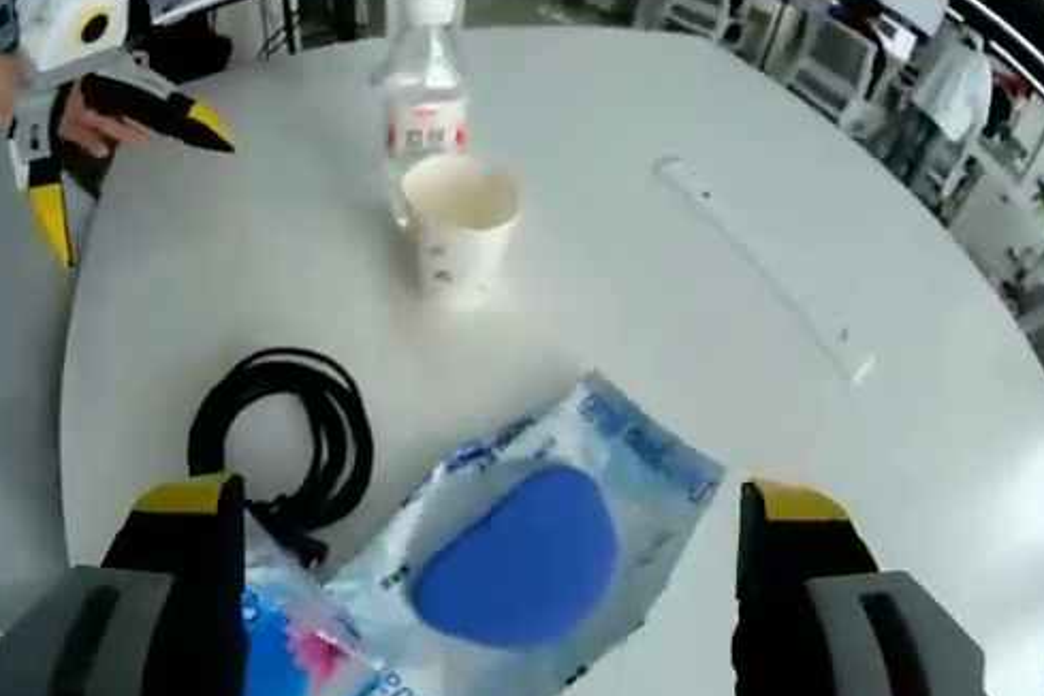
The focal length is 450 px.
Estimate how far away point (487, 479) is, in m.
0.222
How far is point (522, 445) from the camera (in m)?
0.232
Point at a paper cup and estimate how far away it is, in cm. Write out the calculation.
Pixel: (460, 197)
Opposite edges: (460, 154), (460, 304)
Size in pixels = 304 − 154 = 150 px
Real size ≈ 9.5 cm
Distance from the camera = focal length × real size / size in pixels = 450 × 9.5 / 150 = 28.5 cm
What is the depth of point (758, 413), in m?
0.264
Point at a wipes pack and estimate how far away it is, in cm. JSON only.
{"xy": [530, 554], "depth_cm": 19.3}
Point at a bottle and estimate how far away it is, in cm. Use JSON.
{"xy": [421, 80], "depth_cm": 25.2}
